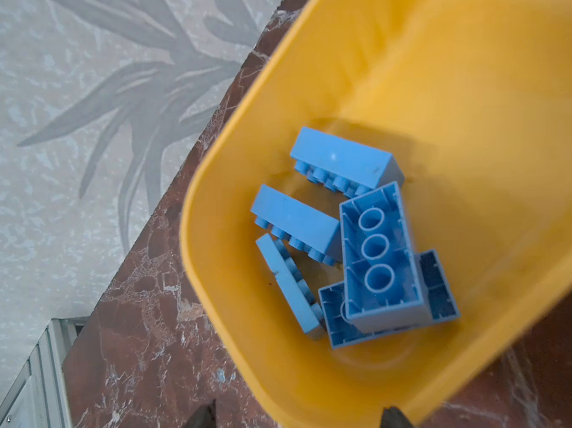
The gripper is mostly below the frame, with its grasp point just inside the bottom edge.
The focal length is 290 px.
Prompt: Which is closer to the hand's fingertips, the yellow tub at (539, 105) or the side-lying blue brick at (294, 287)?
Response: side-lying blue brick

Prompt: Do the fingers need to come up or go down in the wrist cam's view to aim at the blue lego at (354, 168)?
Response: up

Prompt: how much do we shift the wrist sideways to center the fingers on the blue lego at (354, 168)
(in centimetres) Leave out the unit. Positive means left.
Response: -4

Prompt: how far forward along the approach axis is the blue lego at (354, 168) relative to the finger tips
(in centimetres) Leave out the unit.
Response: 10

